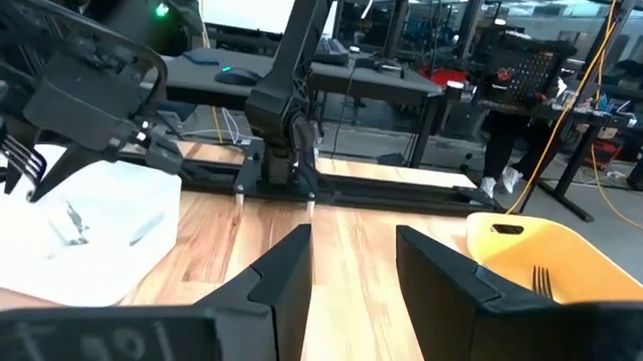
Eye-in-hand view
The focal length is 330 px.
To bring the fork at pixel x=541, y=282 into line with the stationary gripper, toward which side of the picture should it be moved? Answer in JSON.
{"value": "left"}
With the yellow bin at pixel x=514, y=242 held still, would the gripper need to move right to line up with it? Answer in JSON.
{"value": true}
